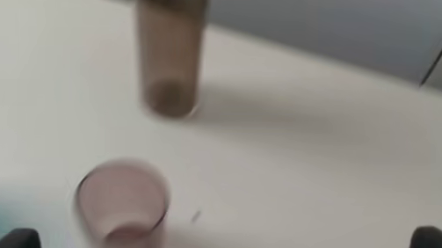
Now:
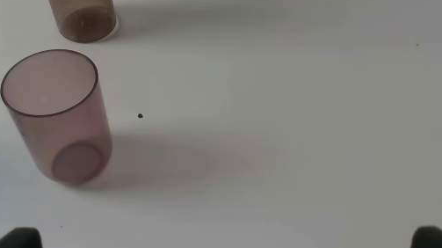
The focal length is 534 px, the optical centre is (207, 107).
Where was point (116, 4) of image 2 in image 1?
[202, 83]
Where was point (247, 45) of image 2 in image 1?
[316, 172]
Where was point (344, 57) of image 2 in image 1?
[409, 220]
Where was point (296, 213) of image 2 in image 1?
out of view
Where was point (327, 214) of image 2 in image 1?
out of view
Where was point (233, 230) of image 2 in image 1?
out of view
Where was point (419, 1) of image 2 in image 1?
out of view
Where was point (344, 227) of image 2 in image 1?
out of view
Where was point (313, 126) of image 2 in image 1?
out of view
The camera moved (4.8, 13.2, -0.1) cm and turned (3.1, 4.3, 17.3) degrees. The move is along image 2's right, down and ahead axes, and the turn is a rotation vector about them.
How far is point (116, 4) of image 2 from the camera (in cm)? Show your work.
In image 1: (202, 83)
Lens distortion: small
Without the rotation = (202, 83) rotated by (-3.1, -4.3, -17.3) degrees = (160, 120)
Disparity in y = 120 - 4 = 116 px
Pixels from centre = 120 - 107 = 13 px
Depth = (focal length × move down - pixels from centre × move ahead) / disparity = (534 × 13.2 - 13 × (-0.1)) / 116 = (7048.8 - (-1.3)) / 116 = 7050.1 / 116 = 60.8 cm
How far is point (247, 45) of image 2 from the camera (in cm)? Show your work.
In image 1: (316, 172)
Lens distortion: small
Without the rotation = (316, 172) rotated by (-3.1, -4.3, -17.3) degrees = (294, 171)
Disparity in y = 171 - 45 = 126 px
Pixels from centre = 171 - 107 = 64 px
Depth = (focal length × move down - pixels from centre × move ahead) / disparity = (534 × 13.2 - 64 × (-0.1)) / 126 = (7048.8 - (-6.4)) / 126 = 7055.2 / 126 = 56.0 cm
